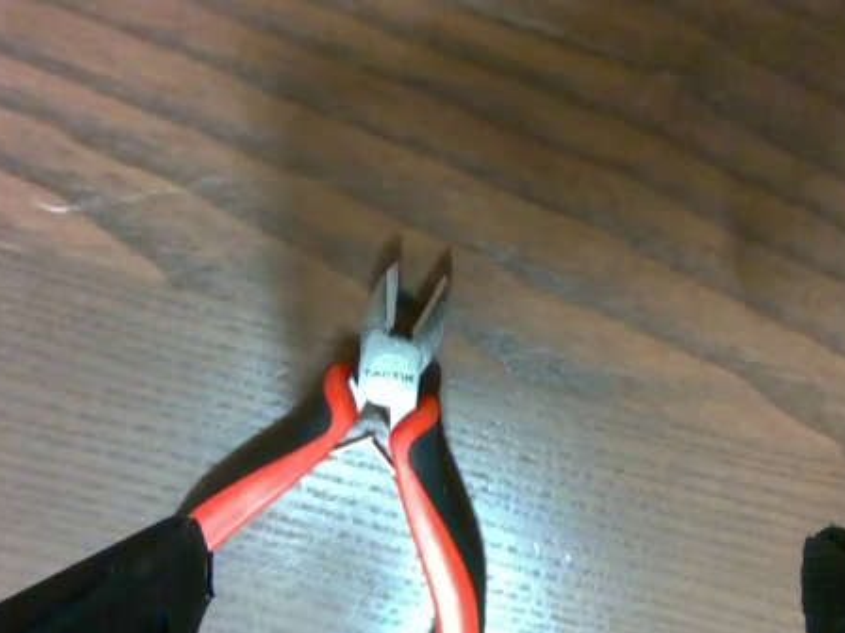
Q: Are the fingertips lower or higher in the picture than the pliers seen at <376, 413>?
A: Lower
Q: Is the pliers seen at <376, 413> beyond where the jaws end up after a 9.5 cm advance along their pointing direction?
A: No
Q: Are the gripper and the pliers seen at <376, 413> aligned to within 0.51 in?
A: No
